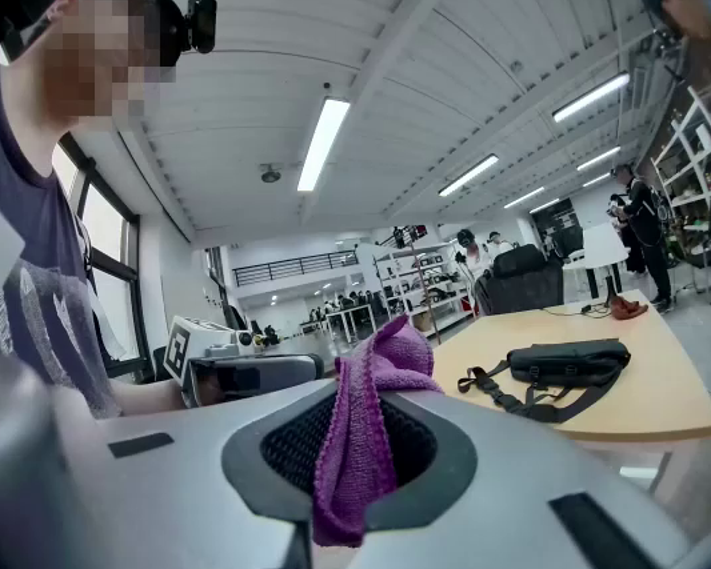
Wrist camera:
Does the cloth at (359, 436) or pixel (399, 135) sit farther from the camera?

Pixel (399, 135) is deeper.

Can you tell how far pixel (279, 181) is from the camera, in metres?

Around 2.468 metres.

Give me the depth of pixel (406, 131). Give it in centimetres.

That's 210.5 centimetres.

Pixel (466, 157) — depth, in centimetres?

I'd say 251.2 centimetres.

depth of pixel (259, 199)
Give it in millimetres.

2681 millimetres from the camera.

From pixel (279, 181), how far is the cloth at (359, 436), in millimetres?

Around 2982 millimetres, point to point.

